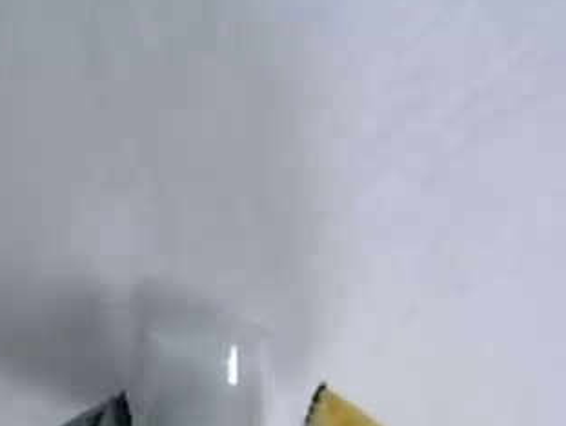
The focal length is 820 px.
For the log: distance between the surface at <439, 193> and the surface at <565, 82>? 2.9cm.
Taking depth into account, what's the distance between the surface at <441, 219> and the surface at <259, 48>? 4.3cm.
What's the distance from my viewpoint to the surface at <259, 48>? 13.7cm.
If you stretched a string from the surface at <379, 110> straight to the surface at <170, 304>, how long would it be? 4.8cm.
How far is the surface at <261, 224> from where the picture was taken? 14.1cm.
